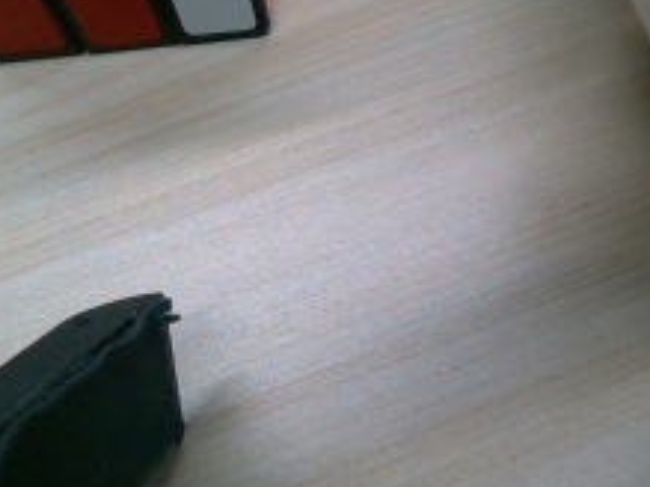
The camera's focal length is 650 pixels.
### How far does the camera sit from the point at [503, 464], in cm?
8.9 cm

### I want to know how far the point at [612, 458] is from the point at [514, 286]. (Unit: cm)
3.1 cm

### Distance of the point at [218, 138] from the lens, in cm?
12.7 cm

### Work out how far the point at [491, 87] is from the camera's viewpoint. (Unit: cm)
12.5 cm

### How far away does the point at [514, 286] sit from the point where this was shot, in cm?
10.3 cm

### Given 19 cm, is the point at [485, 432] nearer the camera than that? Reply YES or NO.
YES

